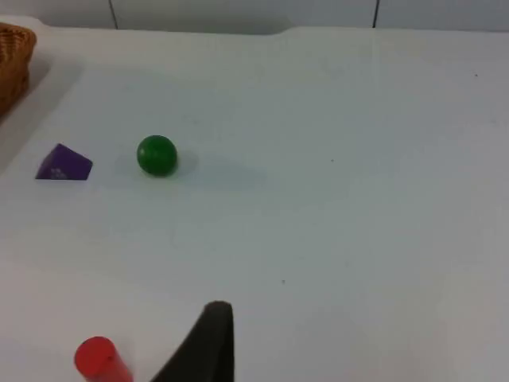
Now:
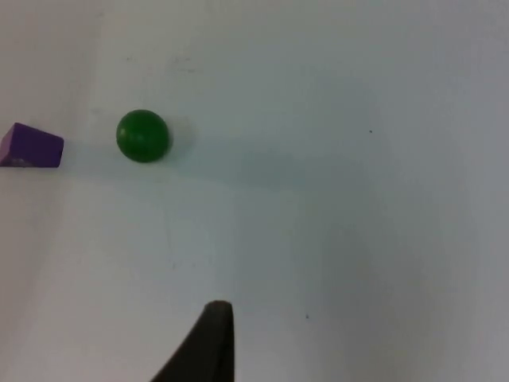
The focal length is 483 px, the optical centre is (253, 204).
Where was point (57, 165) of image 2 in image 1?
[86, 179]
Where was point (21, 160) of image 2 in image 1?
[59, 171]
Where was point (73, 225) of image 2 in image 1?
[94, 219]
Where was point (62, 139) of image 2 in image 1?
[91, 162]
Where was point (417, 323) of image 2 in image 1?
[373, 286]
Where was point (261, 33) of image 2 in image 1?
[250, 100]
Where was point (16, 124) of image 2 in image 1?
[58, 144]
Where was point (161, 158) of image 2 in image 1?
[170, 175]
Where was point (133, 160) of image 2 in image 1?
[148, 173]
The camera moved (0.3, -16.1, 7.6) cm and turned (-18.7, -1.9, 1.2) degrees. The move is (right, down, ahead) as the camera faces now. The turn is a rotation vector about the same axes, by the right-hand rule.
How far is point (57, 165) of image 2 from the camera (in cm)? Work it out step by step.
In image 1: (86, 179)
Lens distortion: small
With the camera's turn undone = (86, 179) rotated by (18.7, 1.9, -1.2) degrees = (90, 17)
Shift in y = 17 - 165 = -148 px
Pixels from centre = 17 - 204 = -187 px
Depth = (focal length · move down - pixels from centre · move ahead) / shift = (483 · (-16.1) - (-187) · 7.6) / (-148) = (-7776.3 - (-1421.2)) / (-148) = -6355.1 / (-148) = 42.9 cm
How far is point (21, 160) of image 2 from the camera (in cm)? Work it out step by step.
In image 1: (59, 171)
Lens distortion: small
With the camera's turn undone = (59, 171) rotated by (18.7, 1.9, -1.2) degrees = (61, 9)
Shift in y = 9 - 160 = -151 px
Pixels from centre = 9 - 204 = -195 px
Depth = (focal length · move down - pixels from centre · move ahead) / shift = (483 · (-16.1) - (-195) · 7.6) / (-151) = (-7776.3 - (-1482)) / (-151) = -6294.3 / (-151) = 41.7 cm
